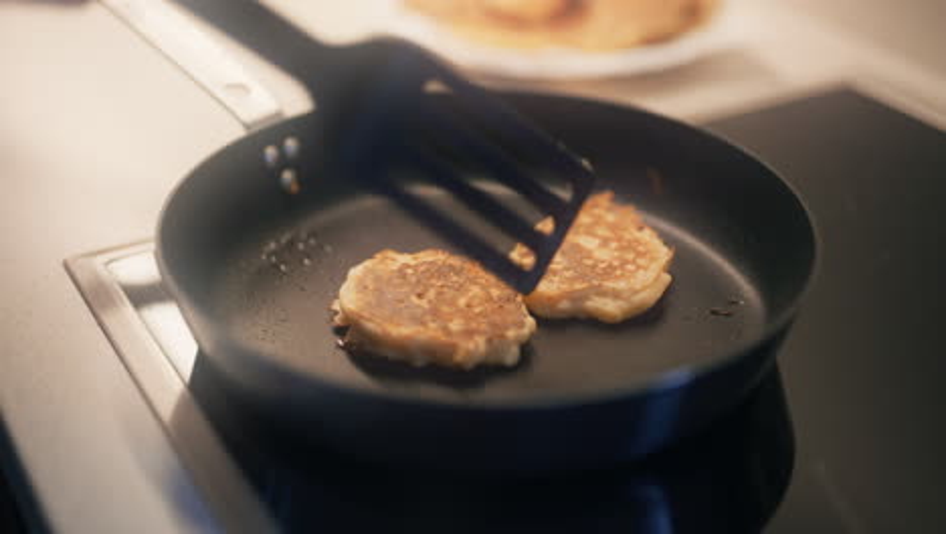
Operator: Which is bigger, really: the pan rim at (x=538, y=401) or the pancake at (x=431, y=310)?
1: the pancake 2: the pan rim
Robot: 2
Operator: Of the pancake at (x=431, y=310) and the pan rim at (x=538, y=401), which has the smaller depth?
1: the pancake 2: the pan rim
Robot: 2
Operator: What's the straight distance from the pancake at (x=431, y=310) over to the pan rim at (x=538, y=401)?
1: 202 mm 2: 141 mm
Robot: 2
